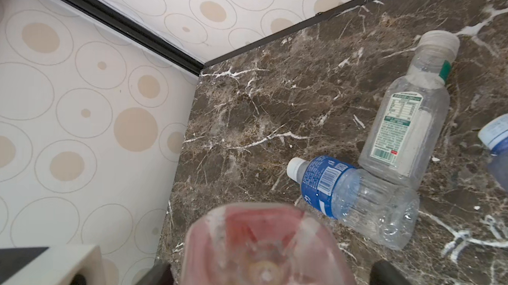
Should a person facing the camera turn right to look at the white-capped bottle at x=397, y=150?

no

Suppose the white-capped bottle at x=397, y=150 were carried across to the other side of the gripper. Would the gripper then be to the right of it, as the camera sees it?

yes

